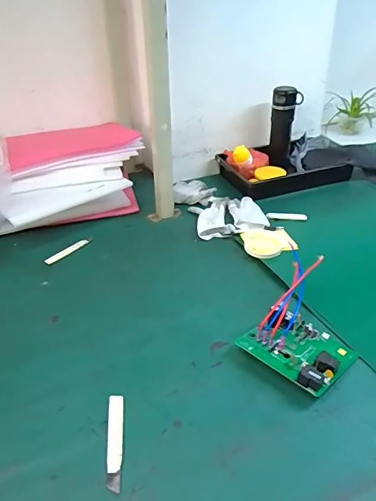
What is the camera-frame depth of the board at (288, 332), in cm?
66.9
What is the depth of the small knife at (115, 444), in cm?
56.9
